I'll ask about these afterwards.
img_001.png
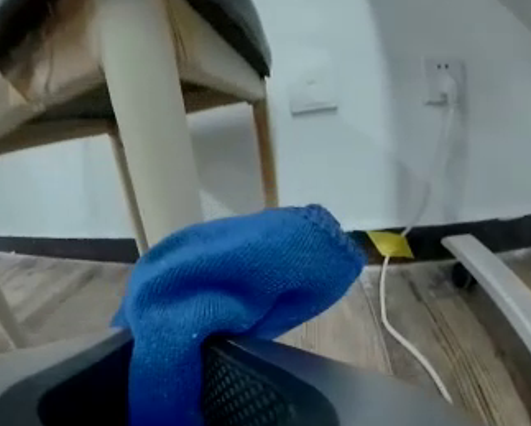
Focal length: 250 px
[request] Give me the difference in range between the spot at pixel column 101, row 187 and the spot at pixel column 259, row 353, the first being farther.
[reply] 476 mm.
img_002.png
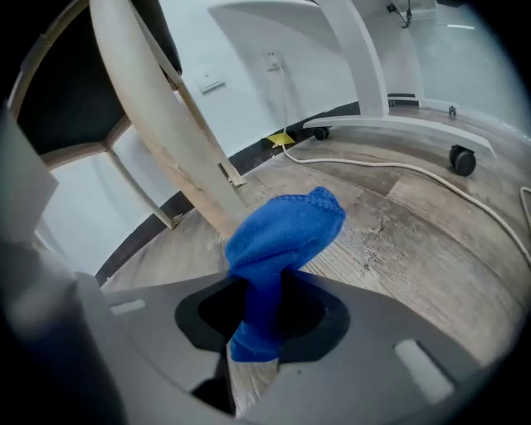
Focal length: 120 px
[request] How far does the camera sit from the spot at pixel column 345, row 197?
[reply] 189 mm.
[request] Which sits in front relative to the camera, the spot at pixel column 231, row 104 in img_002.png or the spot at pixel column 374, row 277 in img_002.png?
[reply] The spot at pixel column 374, row 277 in img_002.png.
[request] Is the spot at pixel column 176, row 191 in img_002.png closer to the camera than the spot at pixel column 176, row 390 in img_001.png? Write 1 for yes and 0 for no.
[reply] 0
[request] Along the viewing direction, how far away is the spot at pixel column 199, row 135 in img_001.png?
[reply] 499 mm.
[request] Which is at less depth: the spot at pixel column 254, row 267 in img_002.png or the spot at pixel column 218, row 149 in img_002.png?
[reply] The spot at pixel column 254, row 267 in img_002.png.
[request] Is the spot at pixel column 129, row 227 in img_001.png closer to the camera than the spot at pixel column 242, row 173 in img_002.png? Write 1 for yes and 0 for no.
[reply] 0
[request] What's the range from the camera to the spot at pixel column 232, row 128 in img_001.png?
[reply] 493 mm.
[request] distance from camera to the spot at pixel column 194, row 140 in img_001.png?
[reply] 502 mm.
